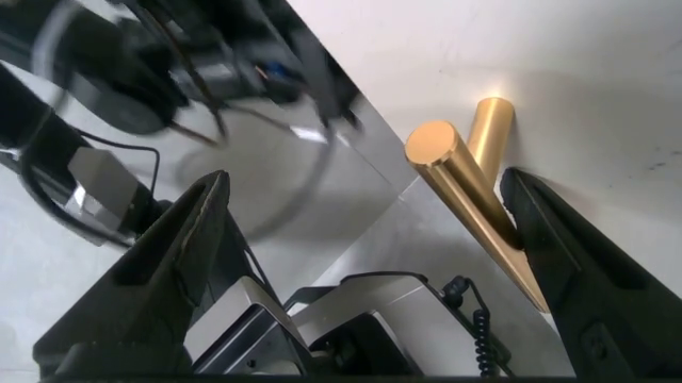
What's the range from the camera to the surface at x=363, y=139?
(A) 125.0 cm
(B) 45.0 cm
(C) 75.0 cm
-> C
Please tell me the depth of the surface at x=483, y=277 as seen from the camera.
(A) 341.0 cm
(B) 75.7 cm
(C) 724.0 cm
(D) 160.6 cm
-> B
What is the distance between the camera and the surface at x=424, y=248?
(A) 42.3 cm
(B) 183.9 cm
(C) 88.2 cm
(D) 20.3 cm
-> C
For my depth test, please say which of the surface at x=272, y=266 and the surface at x=276, y=116 is the farther object.
(A) the surface at x=272, y=266
(B) the surface at x=276, y=116
-> A
Depth reading at the surface at x=209, y=152?
(A) 65.1 cm
(B) 94.6 cm
-> A
Distance of the surface at x=223, y=161 from the lens?
(A) 66.6 cm
(B) 30.6 cm
(C) 45.1 cm
-> A
